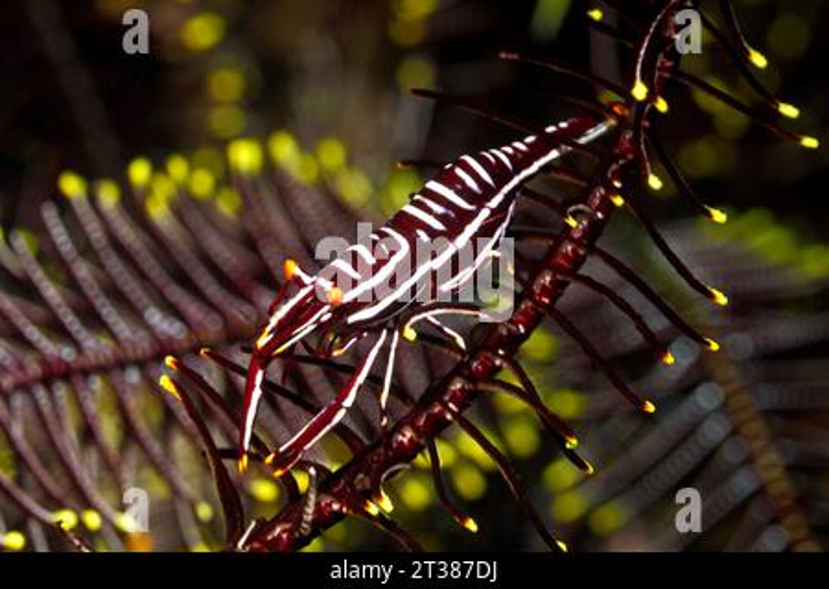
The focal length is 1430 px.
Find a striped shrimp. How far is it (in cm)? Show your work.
Position in the image: (389, 254)
Endpoints: (238, 457), (595, 118)
Apparent size = sqrt((595 - 238)**2 + (457 - 118)**2) = 492 px
Physical size ~ 2.2 cm
Depth = focal length * physical size / apparent size = 1430 * 2.2 / 492 = 6.4 cm
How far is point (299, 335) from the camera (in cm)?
6.4
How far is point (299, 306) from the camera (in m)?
0.064
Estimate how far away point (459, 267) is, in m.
0.065
